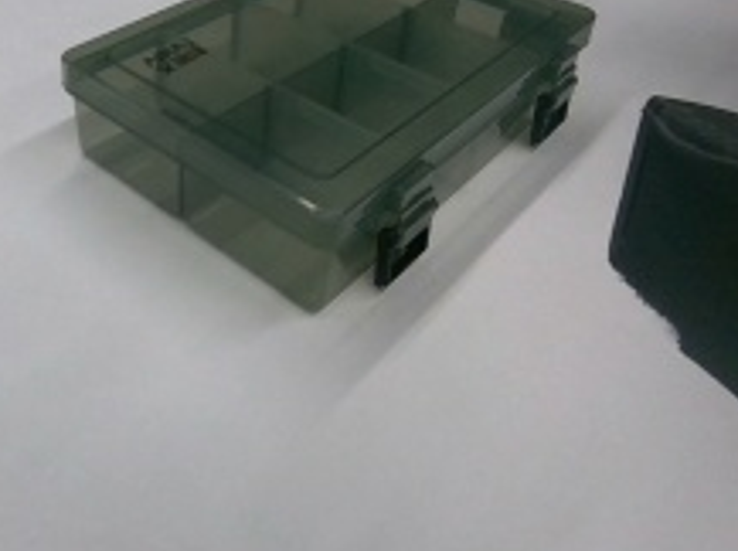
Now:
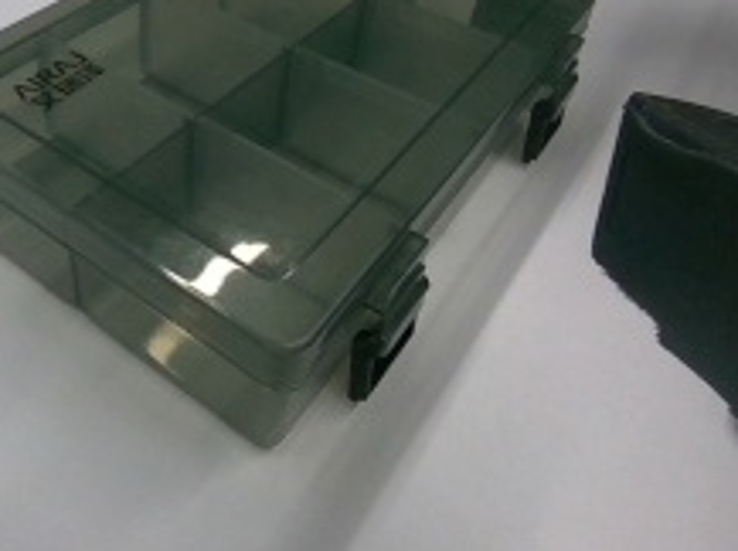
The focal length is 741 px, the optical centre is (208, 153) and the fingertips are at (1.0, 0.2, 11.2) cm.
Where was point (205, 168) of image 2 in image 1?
[277, 116]
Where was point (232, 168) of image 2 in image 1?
[296, 117]
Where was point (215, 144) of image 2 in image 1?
[286, 102]
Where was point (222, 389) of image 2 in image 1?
[288, 272]
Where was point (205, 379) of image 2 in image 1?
[275, 263]
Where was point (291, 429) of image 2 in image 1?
[332, 301]
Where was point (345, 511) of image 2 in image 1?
[366, 353]
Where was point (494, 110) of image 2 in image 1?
[495, 90]
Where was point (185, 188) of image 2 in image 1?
[263, 128]
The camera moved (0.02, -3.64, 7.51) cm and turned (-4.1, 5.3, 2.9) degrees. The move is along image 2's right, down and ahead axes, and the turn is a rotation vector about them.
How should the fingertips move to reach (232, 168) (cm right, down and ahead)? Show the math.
Match in image 1: (296, 117)
Lens distortion: small
With the camera's turn undone = (296, 117) rotated by (4.1, -5.3, -2.9) degrees = (224, 61)
Parallax in y = 61 - 168 = -107 px
Pixels from centre = 61 - 153 = -92 px
Depth = (focal length × move down - pixels from centre × move ahead) / parallax = (741 × (-3.64) - (-92) × 7.51) / (-107) = (-2697.24 - (-690.92)) / (-107) = -2006.32 / (-107) = 18.8 cm
Right of the camera = (x - centre x) × depth / focal length = (232 - 208) × 18.8 / 741 = 0.6 cm
Down from the camera = (y - centre y) × depth / focal length = (168 - 153) × 18.8 / 741 = 0.4 cm
Offset = (right, down, depth) - fingertips = (0.6, 0.4, 18.8) - (1.0, 0.2, 11.2) = (-0.4, 0.2, 7.6) cm
Between the fingers? no
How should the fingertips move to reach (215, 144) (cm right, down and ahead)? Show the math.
Match in image 1: (286, 102)
Lens distortion: small
With the camera's turn undone = (286, 102) rotated by (4.1, -5.3, -2.9) degrees = (213, 47)
Parallax in y = 47 - 144 = -97 px
Pixels from centre = 47 - 153 = -106 px
Depth = (focal length × move down - pixels from centre × move ahead) / parallax = (741 × (-3.64) - (-106) × 7.51) / (-97) = (-2697.24 - (-796.06)) / (-97) = -1901.18 / (-97) = 19.6 cm
Right of the camera = (x - centre x) × depth / focal length = (215 - 208) × 19.6 / 741 = 0.2 cm
Down from the camera = (y - centre y) × depth / focal length = (144 - 153) × 19.6 / 741 = -0.2 cm
Offset = (right, down, depth) - fingertips = (0.2, -0.2, 19.6) - (1.0, 0.2, 11.2) = (-0.8, -0.4, 8.4) cm
Between the fingers? no
